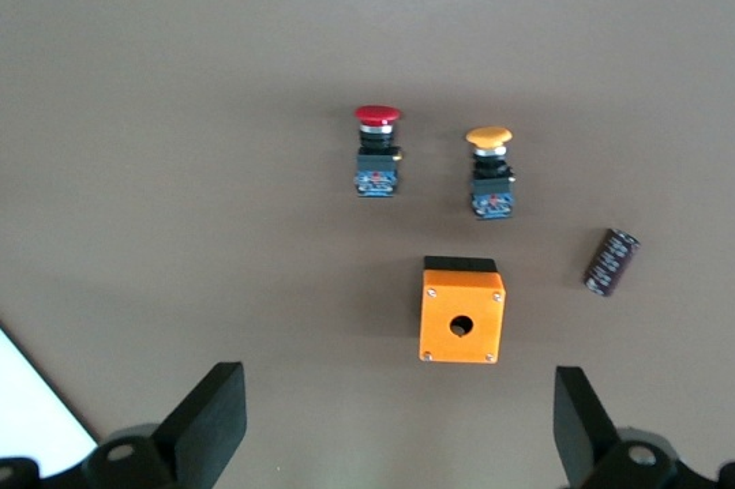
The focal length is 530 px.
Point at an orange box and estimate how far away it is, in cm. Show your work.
Location: (461, 290)
Endpoints: (461, 361), (465, 257)
Size in the image = sqrt((465 - 461)^2 + (361 - 257)^2) = 104 px
Actual size: about 9.6 cm
Distance from the camera = focal length * actual size / size in the image = 530 * 9.6 / 104 = 48.9 cm
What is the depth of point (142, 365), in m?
0.550
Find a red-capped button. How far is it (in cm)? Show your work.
Location: (374, 116)
Endpoints: (356, 115), (400, 115)
Size in the image = 400 - 356 = 44 px
Actual size: about 3.7 cm
Distance from the camera = focal length * actual size / size in the image = 530 * 3.7 / 44 = 44.6 cm
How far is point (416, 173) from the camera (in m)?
0.495
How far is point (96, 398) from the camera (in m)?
0.561
